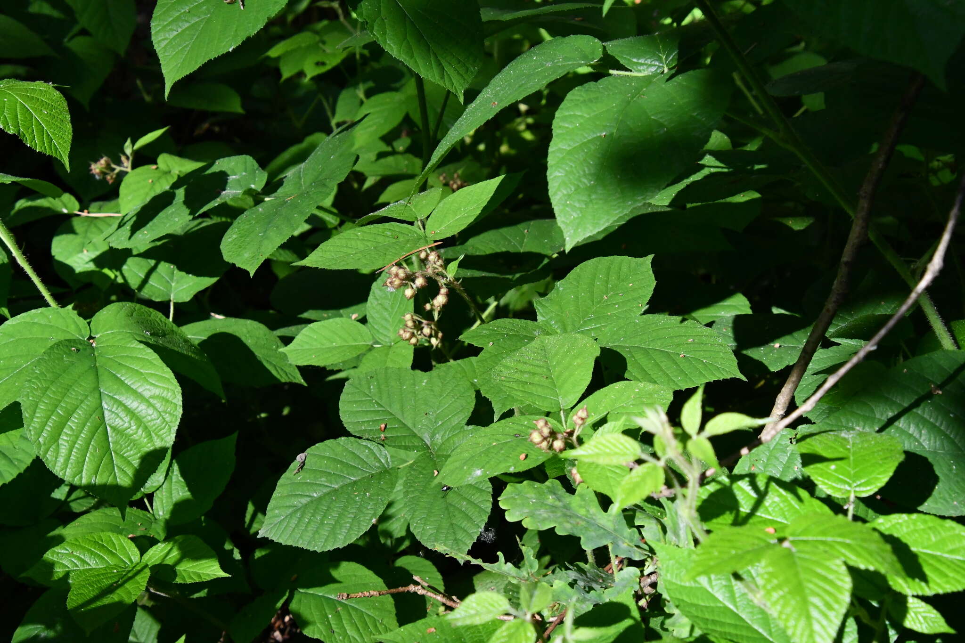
[request] Any idea how wide the dry stick @ (848, 249) is? Answer in mm. No need to be exact.
[reply] 7
[request] Distance of the green leaf @ (518, 85) from the lens? Answer in mm. No need to be exact.
[reply] 502
[request] Estimate how far the dry stick @ (848, 249) lies from the green leaf @ (518, 85) in the physical scene. Answer in mm. No need to be exact.
[reply] 197
[request] Give me the range from the camera to the dry stick @ (848, 249). Answer in mm. No need to be exact.
[reply] 490
